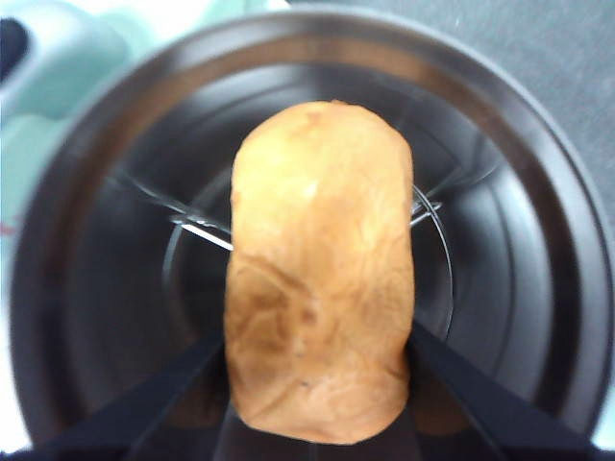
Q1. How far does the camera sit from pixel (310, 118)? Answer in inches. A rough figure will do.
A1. ~4 inches

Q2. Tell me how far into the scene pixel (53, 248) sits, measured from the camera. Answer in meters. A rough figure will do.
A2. ~0.11 meters

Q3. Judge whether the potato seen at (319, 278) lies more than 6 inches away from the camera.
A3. No

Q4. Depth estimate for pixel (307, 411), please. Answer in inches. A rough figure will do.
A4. ~4 inches

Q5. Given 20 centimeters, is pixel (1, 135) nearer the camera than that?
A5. Yes

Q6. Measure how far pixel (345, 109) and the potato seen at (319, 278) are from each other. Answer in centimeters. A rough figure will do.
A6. ~4 centimeters

